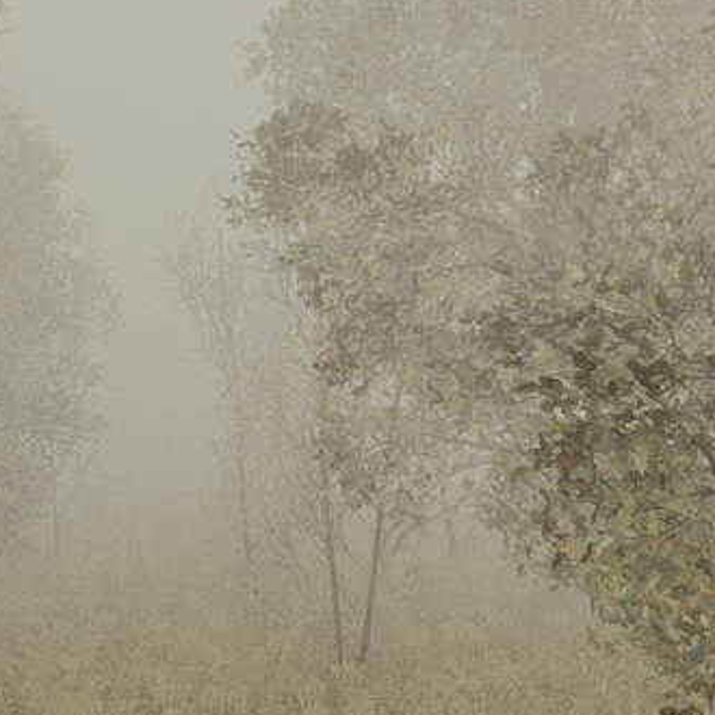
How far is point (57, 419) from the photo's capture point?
19.7 meters

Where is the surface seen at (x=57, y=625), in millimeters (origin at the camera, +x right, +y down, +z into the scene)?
(-6060, 5263, 13788)

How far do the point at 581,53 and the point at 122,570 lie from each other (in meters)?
15.1

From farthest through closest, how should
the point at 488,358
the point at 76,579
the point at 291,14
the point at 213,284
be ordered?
the point at 213,284 > the point at 76,579 > the point at 291,14 > the point at 488,358

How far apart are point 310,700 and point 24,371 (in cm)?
1436

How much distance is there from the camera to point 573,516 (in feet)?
19.9

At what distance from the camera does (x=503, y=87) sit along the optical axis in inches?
477

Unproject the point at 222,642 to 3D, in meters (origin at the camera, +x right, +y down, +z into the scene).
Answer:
(-2.51, 4.91, 12.76)

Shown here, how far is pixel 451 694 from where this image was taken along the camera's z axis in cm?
1042

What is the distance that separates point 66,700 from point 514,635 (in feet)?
22.6

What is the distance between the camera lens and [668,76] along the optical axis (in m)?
7.10

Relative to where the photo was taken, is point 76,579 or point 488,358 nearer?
point 488,358

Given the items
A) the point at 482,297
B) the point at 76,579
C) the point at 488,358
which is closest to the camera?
the point at 482,297

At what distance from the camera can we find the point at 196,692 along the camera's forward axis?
436 inches

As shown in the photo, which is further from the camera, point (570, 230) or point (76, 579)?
point (76, 579)

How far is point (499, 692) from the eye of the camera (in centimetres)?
1102

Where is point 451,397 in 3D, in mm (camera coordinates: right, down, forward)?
(929, 366, 7944)

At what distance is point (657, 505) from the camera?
558 cm

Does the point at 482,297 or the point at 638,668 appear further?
the point at 638,668

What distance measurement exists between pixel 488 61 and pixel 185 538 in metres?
17.0

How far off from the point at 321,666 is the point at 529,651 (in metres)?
3.00

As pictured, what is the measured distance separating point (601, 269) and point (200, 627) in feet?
33.6
